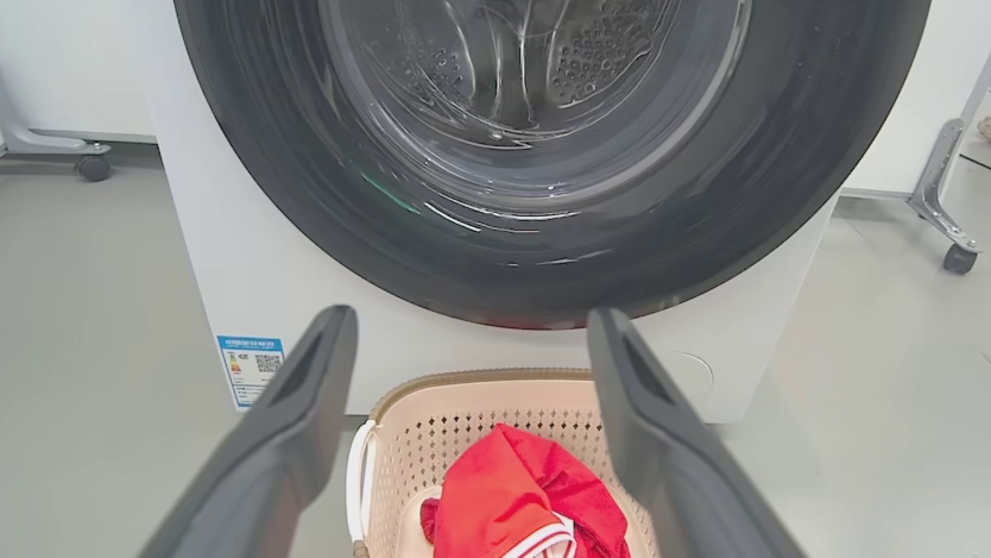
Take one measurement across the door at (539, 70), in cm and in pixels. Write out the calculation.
Physical size ~ 45.5 cm
Opposite edges: (195, 70), (908, 70)
Apparent size = 908 - 195 = 713 px
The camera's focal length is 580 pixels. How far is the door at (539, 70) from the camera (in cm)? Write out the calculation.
Distance = focal length * physical size / apparent size = 580 * 45.5 / 713 = 37.0 cm
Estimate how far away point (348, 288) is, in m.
0.542
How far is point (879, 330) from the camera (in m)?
0.847
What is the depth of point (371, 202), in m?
0.462
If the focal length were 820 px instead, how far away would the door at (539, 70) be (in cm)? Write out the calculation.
Distance = focal length * physical size / apparent size = 820 * 45.5 / 713 = 52.3 cm
